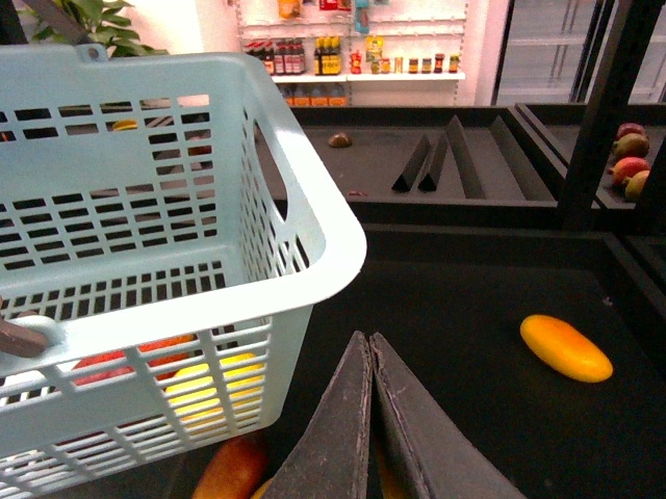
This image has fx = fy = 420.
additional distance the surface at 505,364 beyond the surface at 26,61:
11.5 in
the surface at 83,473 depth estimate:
9.7 in
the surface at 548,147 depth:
43.1 in
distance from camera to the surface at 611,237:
29.4 in
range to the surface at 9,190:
13.6 in
